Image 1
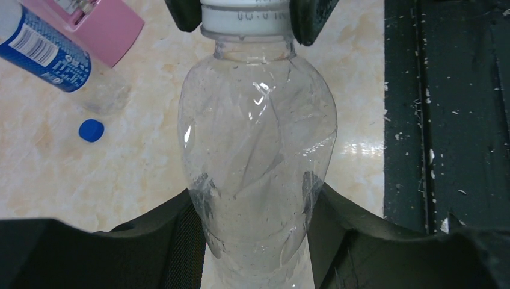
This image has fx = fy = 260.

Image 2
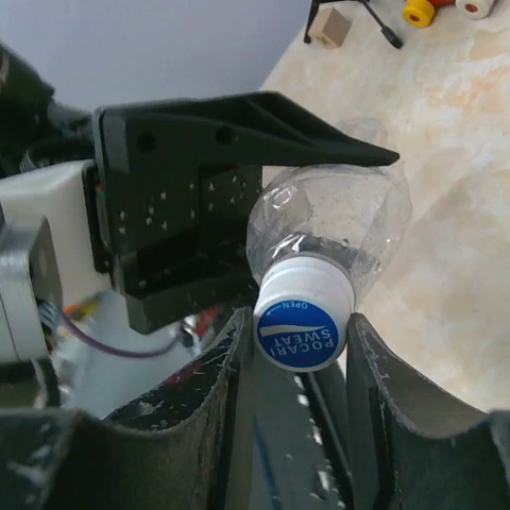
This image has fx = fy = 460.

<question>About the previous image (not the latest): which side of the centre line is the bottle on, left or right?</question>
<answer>left</answer>
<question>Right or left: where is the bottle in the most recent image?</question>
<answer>right</answer>
